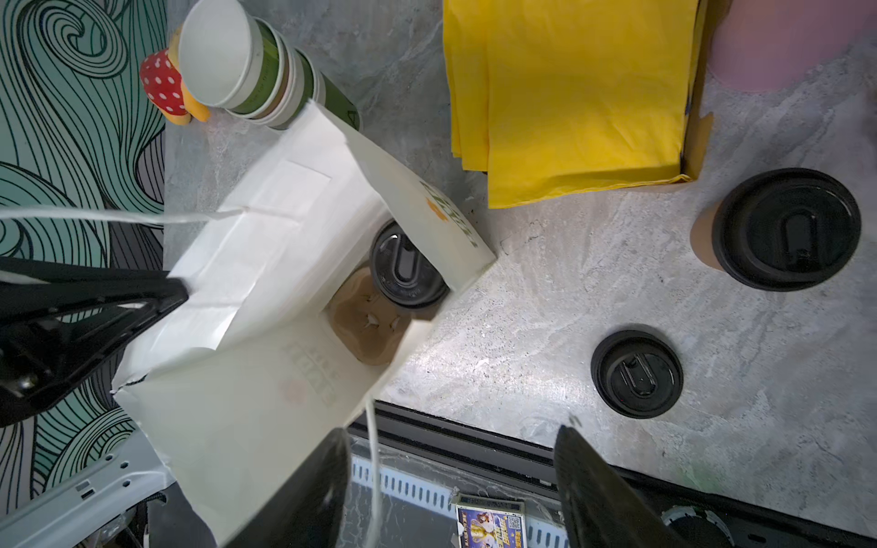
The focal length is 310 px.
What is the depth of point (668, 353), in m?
0.334
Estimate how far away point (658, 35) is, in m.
0.299
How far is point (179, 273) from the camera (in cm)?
17.9
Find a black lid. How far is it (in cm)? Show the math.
Position in the image: (787, 225)
Edge pixels: (786, 169), (786, 290)
Span in the image = 290 - 169 = 121 px
Real span ≈ 8.8 cm
Distance from the camera = focal length * real span / span in the image = 310 * 8.8 / 121 = 22.5 cm
